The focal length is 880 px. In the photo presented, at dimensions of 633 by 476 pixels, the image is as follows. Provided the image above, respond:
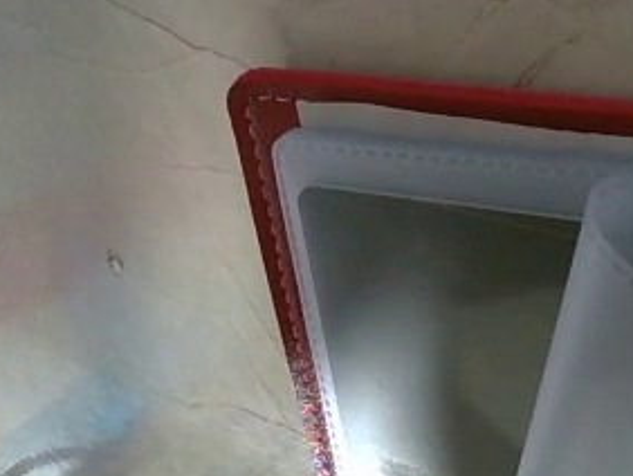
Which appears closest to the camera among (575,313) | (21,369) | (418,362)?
(575,313)

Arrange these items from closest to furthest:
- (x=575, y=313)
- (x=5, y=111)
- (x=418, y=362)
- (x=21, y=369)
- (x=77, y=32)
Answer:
1. (x=575, y=313)
2. (x=418, y=362)
3. (x=77, y=32)
4. (x=5, y=111)
5. (x=21, y=369)

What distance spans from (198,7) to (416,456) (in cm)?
7.1

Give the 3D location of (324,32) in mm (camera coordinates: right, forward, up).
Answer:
(1, 113, 26)

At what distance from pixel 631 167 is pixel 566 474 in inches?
1.33

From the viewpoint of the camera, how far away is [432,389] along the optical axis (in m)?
0.118

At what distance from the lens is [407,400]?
0.122m

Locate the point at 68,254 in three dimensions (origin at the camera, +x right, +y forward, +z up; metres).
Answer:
(-0.047, 0.179, -0.003)

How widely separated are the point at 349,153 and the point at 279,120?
1.7 cm

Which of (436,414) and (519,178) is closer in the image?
(519,178)

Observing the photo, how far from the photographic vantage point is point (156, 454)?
0.197m

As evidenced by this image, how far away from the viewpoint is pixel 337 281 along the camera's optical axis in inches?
4.61

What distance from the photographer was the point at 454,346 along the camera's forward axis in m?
0.110

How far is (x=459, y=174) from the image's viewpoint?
95mm

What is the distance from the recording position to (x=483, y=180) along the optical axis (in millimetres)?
94

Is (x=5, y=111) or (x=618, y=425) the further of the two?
(x=5, y=111)

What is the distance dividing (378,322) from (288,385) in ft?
0.139

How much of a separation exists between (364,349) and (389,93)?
35 mm

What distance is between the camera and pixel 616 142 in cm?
8.8

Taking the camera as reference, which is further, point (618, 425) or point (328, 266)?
point (328, 266)

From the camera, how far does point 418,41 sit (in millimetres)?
105

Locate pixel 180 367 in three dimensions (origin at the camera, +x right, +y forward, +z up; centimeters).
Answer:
(-2.5, 17.3, -2.5)
